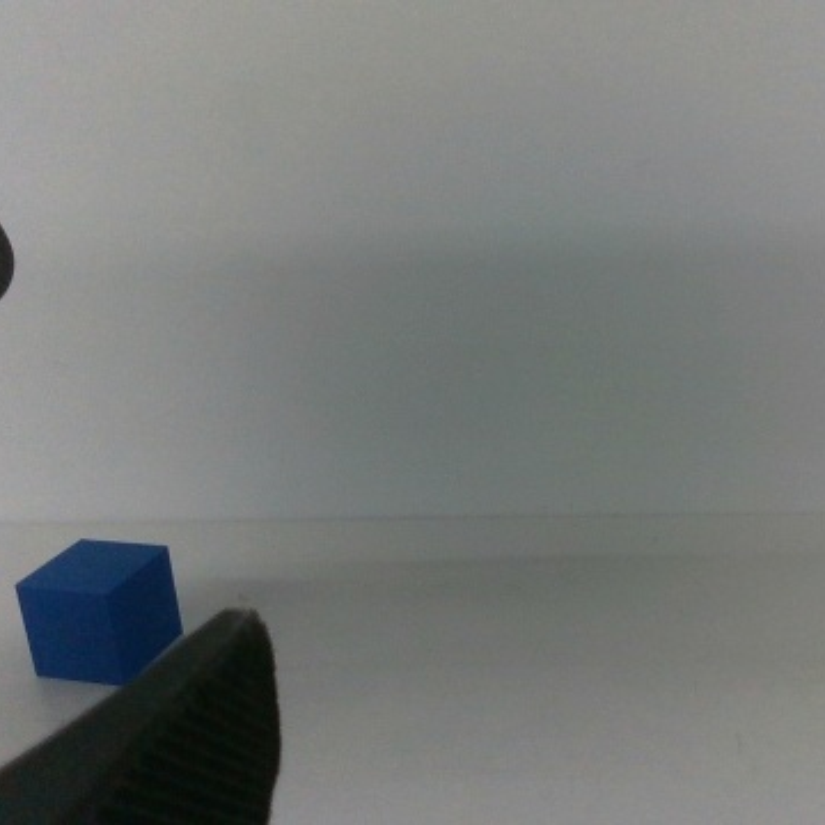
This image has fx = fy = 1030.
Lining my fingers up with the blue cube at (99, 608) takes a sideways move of 209 mm to the left.
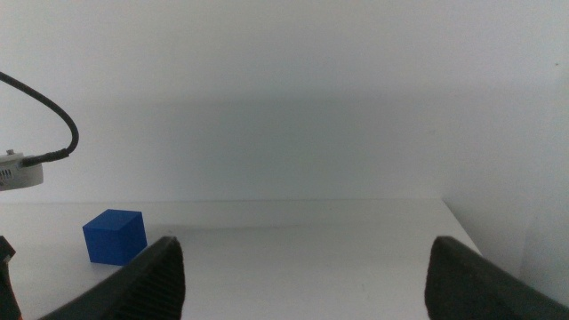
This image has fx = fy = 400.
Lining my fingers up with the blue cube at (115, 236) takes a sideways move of 208 mm to the left.
